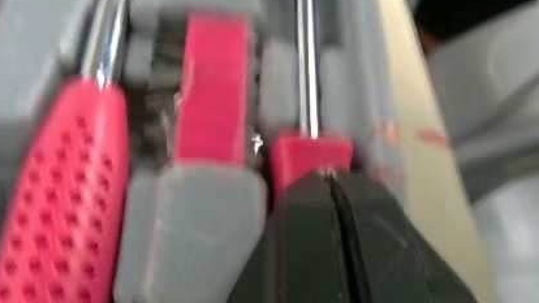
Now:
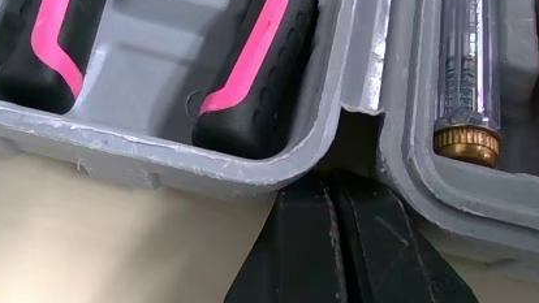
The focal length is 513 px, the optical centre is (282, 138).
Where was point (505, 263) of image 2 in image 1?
out of view
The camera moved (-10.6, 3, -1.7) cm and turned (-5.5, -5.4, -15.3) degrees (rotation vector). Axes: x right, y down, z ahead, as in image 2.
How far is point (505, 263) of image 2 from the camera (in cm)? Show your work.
Same point in image 1: out of view, so can't triangulate
Depth ≈ 8.5 cm
